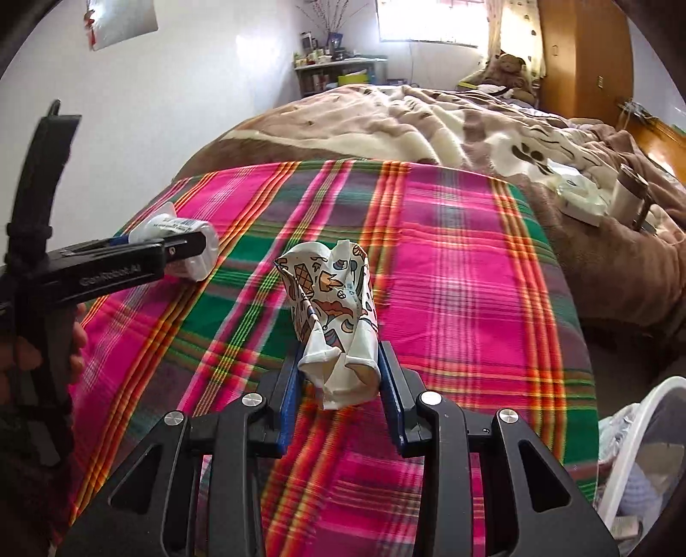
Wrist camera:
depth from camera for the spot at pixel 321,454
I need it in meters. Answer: 0.112 m
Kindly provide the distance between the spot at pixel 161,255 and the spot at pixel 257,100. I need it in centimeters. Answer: 190.9 cm
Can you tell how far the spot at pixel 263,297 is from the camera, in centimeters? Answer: 18.6 cm
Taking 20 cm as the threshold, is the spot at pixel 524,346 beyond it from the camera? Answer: No
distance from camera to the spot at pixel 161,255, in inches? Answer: 4.6 in
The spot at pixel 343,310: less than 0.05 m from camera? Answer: No
